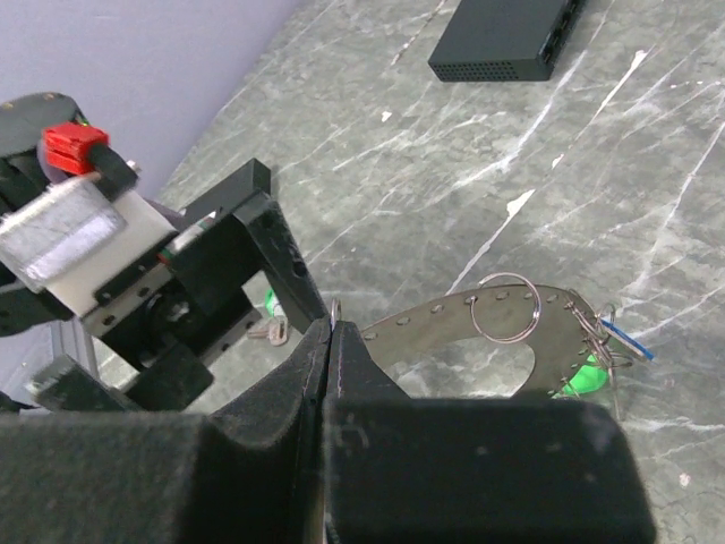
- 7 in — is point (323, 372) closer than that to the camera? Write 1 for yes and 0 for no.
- 1
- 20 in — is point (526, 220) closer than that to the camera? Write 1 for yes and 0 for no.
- 1
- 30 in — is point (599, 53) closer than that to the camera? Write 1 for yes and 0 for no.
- 1
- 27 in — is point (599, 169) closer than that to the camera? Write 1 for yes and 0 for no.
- 1
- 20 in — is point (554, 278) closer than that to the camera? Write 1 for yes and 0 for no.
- 1
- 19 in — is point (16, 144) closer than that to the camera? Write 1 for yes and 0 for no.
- 1
